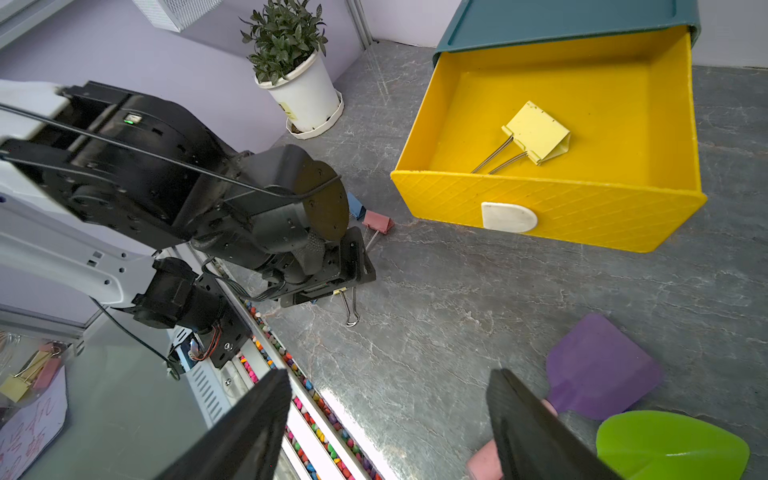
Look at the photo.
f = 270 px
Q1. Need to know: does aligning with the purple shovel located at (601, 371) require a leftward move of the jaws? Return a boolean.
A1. False

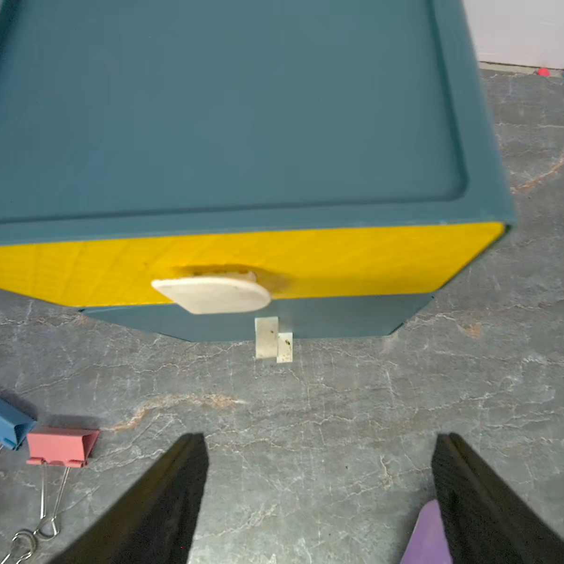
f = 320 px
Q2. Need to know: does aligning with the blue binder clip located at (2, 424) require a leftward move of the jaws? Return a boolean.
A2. True

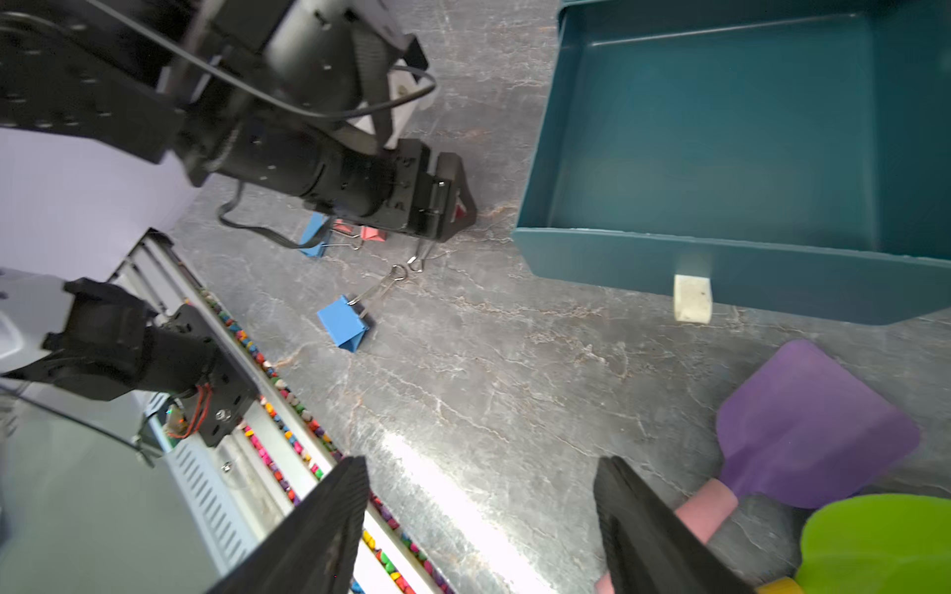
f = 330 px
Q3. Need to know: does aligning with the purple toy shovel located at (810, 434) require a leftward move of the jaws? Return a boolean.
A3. False

